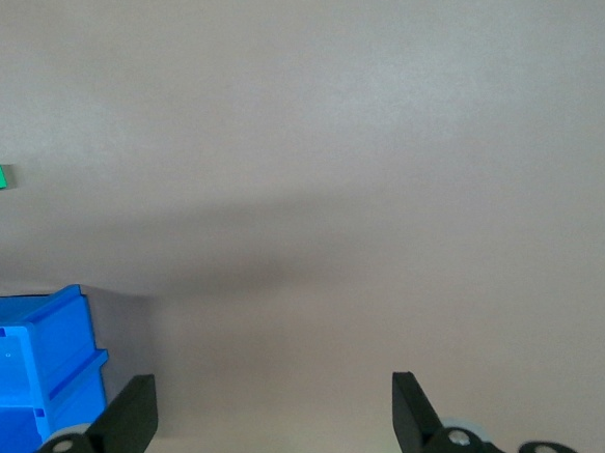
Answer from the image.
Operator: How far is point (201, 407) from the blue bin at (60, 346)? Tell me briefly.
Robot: Roughly 9.7 inches.
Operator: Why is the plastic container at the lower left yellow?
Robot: The container at the lower left is actually blue, not yellow.
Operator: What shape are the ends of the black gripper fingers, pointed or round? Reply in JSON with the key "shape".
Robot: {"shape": "pointed"}
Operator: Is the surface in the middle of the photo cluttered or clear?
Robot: Clear, with nothing on it
